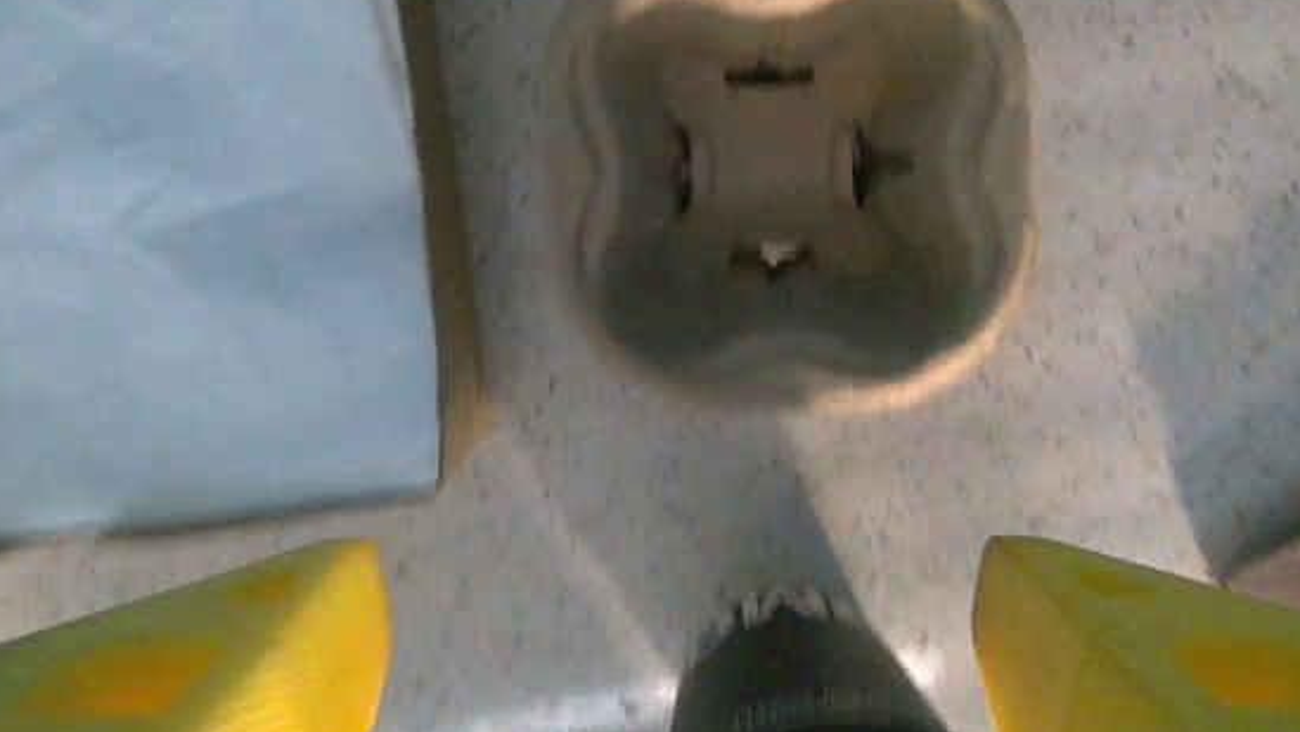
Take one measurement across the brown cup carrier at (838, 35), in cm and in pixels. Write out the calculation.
Real size ≈ 10.0 cm
Opposite edges: (556, 40), (1020, 32)
Apparent size = √((1020 - 556)² + (40 - 32)²) = 464 px
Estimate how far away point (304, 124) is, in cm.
24.7
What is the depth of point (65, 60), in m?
0.247
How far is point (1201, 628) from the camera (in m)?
0.071
